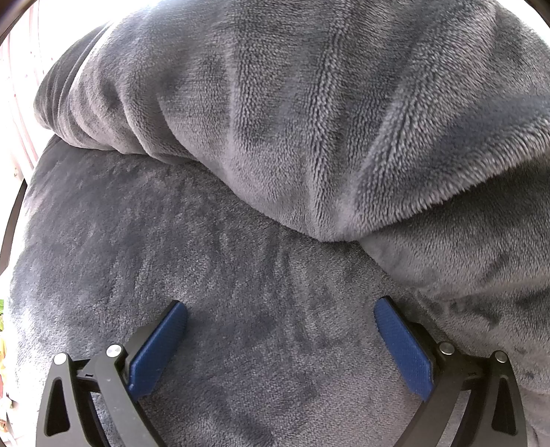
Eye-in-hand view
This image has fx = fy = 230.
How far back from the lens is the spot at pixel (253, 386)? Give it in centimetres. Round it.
~14 centimetres
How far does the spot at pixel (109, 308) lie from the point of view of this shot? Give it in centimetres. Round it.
~17 centimetres
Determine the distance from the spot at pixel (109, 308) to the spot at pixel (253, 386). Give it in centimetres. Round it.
~16 centimetres
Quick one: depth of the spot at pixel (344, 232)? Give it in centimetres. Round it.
~16 centimetres
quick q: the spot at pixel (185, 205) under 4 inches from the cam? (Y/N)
N
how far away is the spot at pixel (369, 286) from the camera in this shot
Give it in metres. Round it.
~0.20 metres
